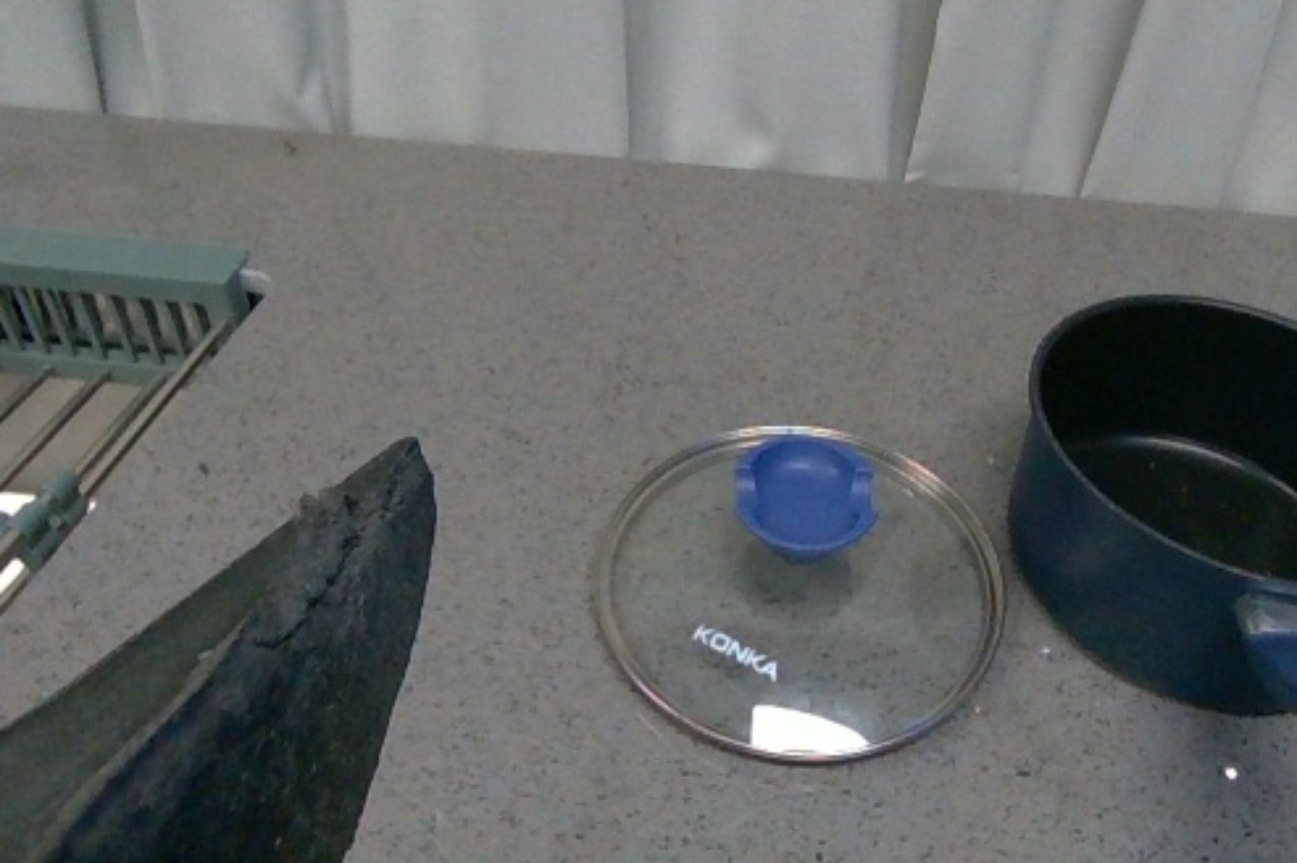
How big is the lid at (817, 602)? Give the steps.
Actual span ~ 16.6 cm
Endpoints: (611, 527), (987, 664)
Apparent span = sqrt((987 - 611)**2 + (664 - 527)**2) = 400 px
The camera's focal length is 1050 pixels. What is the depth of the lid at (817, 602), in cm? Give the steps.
Distance = focal length * actual span / apparent span = 1050 * 16.6 / 400 = 43.6 cm
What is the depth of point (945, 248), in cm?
67.5
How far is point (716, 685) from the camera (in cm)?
39.7
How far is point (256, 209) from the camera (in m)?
0.672
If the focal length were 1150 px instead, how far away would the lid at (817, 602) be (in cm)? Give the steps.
Distance = focal length * actual span / apparent span = 1150 * 16.6 / 400 = 47.7 cm
